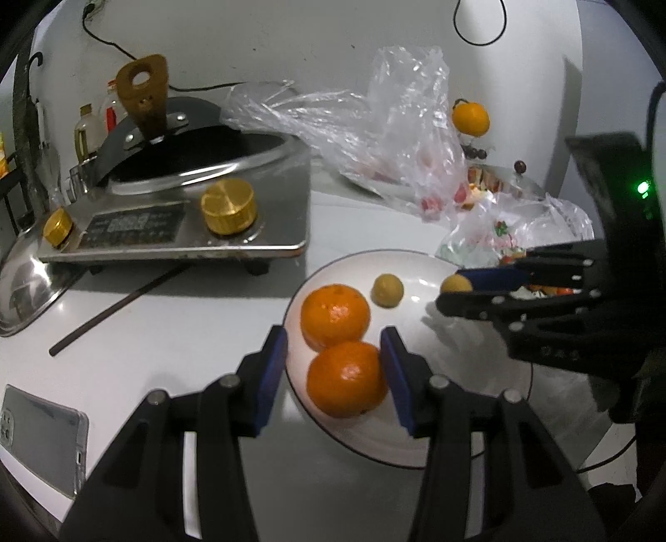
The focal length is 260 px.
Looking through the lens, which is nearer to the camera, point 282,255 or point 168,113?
point 282,255

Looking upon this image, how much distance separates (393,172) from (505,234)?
0.18m

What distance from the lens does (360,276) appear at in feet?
0.69

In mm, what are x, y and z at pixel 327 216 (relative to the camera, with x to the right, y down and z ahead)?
(-5, -71, 340)

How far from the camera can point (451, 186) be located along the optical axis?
34.6 centimetres

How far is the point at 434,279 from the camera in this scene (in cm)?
21.4

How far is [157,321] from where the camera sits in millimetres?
182

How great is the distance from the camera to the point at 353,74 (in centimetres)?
47.2

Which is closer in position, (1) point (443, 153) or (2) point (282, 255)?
(2) point (282, 255)

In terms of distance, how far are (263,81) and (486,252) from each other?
0.56 m

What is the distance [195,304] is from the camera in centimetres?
20.2

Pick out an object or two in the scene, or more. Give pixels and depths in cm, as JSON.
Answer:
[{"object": "mandarin", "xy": [346, 380], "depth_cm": 10.0}]

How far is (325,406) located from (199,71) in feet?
2.19

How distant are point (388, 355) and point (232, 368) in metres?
0.11

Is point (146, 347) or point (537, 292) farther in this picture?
point (537, 292)

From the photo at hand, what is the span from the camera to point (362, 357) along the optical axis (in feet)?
0.36

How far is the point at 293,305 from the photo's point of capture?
166 millimetres

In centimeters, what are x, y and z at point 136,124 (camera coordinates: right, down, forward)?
(-15.3, -11.3, 13.1)
